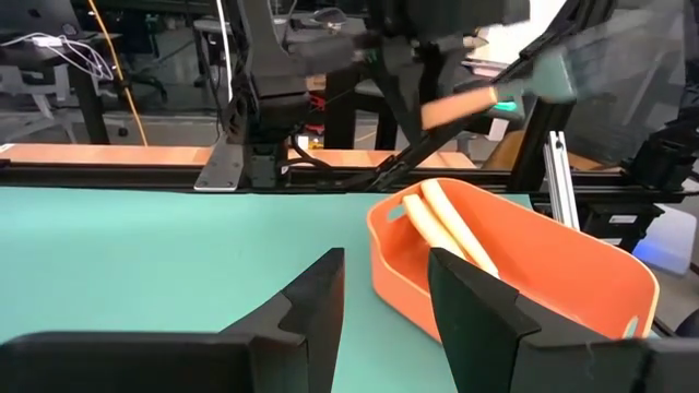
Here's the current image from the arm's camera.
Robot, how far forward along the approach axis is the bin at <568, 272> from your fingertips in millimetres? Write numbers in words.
one hundred seventy-nine millimetres
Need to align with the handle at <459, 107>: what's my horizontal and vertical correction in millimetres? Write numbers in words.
sixty-nine millimetres right / thirty millimetres up
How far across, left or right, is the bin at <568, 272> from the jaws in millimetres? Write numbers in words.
one hundred eighty-four millimetres right
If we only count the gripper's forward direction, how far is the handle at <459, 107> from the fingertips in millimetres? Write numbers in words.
one hundred seventy-eight millimetres
